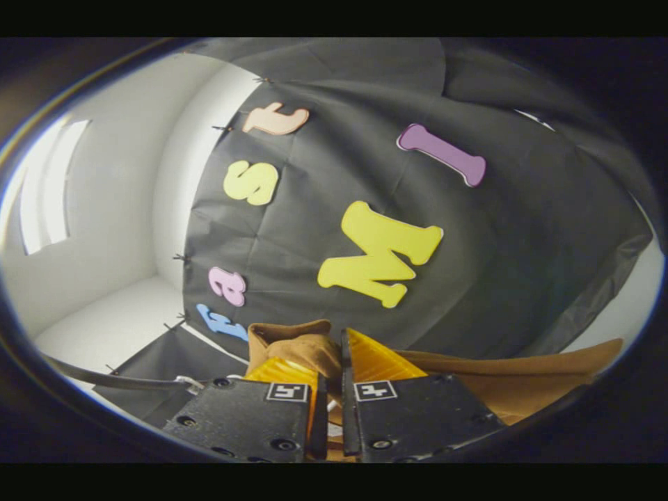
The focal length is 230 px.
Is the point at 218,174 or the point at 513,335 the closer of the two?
the point at 513,335

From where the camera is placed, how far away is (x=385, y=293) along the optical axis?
2.787 feet

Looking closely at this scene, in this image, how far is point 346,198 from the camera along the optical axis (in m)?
0.764

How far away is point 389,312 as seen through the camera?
880 mm

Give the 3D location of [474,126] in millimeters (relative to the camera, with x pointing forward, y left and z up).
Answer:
(499, -428, 442)

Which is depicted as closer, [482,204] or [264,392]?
[264,392]

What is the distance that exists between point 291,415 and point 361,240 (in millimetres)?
759

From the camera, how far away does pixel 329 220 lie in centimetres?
82.2

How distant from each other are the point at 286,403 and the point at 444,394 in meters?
0.059

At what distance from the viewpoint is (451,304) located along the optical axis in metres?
0.751

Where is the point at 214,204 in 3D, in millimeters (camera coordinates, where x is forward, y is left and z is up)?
(1033, 598, 278)

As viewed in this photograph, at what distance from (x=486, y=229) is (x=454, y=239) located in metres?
0.117

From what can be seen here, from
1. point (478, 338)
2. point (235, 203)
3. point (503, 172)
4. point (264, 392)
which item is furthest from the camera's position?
point (235, 203)

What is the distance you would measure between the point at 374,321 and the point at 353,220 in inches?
19.40

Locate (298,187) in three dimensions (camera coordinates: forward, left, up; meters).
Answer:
(0.821, 0.130, 0.270)

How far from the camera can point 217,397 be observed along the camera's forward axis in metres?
0.059

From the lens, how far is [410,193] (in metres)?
0.671

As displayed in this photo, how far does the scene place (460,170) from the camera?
57.7 centimetres

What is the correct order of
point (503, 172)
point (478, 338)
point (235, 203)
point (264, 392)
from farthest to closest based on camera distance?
point (235, 203) > point (478, 338) > point (503, 172) > point (264, 392)

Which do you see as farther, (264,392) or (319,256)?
(319,256)

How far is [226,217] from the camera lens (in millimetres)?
1036

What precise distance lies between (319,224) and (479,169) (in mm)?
601

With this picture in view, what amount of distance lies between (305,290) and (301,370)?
931 mm
